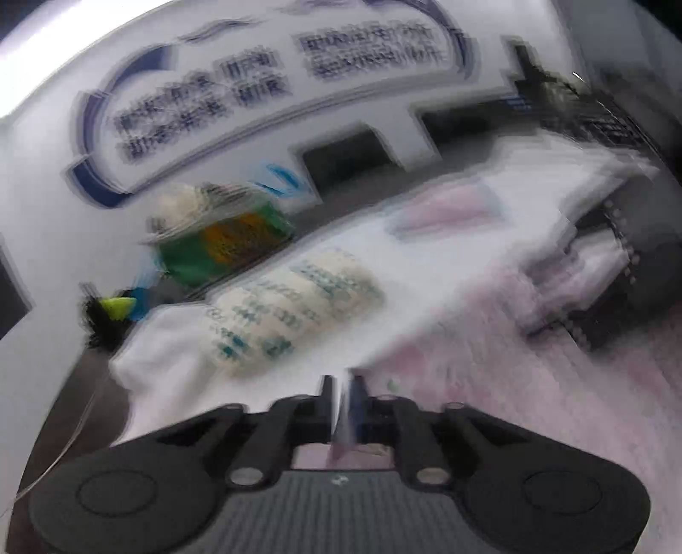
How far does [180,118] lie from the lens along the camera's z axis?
1.94 metres

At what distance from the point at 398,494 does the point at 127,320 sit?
2.620 ft

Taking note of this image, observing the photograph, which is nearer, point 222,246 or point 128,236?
point 222,246

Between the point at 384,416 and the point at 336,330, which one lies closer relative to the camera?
the point at 384,416

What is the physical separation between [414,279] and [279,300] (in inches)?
6.34

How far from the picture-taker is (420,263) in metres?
0.40

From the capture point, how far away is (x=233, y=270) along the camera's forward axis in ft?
2.12

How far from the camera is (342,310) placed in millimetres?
353

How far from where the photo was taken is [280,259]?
1.967 feet

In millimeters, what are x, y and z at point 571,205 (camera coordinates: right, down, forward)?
(374, -164, 391)

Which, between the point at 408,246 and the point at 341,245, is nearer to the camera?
the point at 408,246

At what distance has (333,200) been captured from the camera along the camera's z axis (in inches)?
35.35

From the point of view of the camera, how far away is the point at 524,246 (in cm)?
34.9

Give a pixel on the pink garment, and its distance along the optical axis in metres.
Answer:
[576, 426], 0.148 metres

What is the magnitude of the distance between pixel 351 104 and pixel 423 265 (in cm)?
257.9

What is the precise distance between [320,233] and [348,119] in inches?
89.23

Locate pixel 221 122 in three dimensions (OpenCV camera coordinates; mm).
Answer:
(-956, -1469, 2071)

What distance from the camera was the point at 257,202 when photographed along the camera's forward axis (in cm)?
60.5
